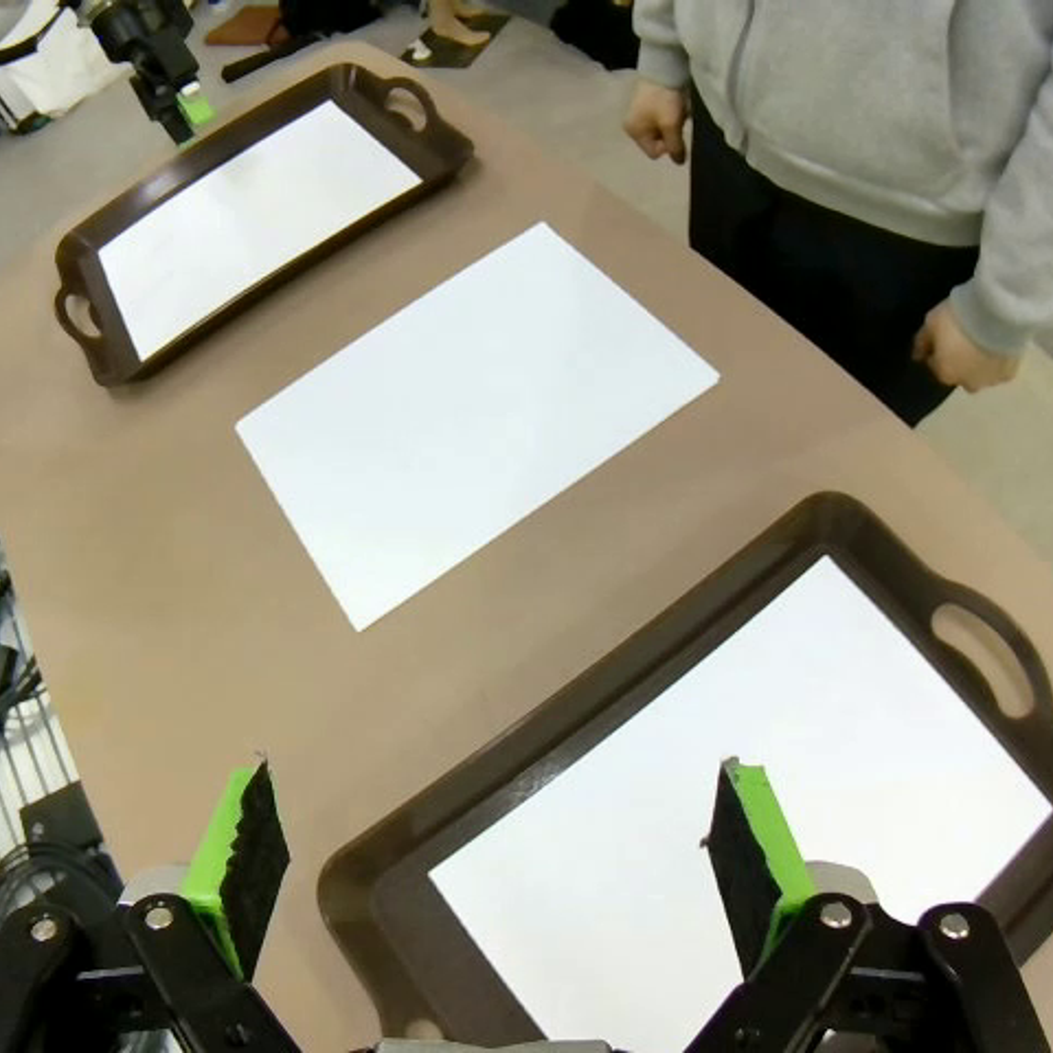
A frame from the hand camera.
- Estimate the distance that separates the sheet seen at x=321, y=174 and the paper seen at x=525, y=371. A rough figure will do.
- The actual distance between the sheet seen at x=321, y=174 and the paper seen at x=525, y=371 is close to 34 cm.
- Longest visible extent of the paper seen at x=525, y=371? A rough figure will do.
- The physical length of the paper seen at x=525, y=371 comes to roughly 29 cm.
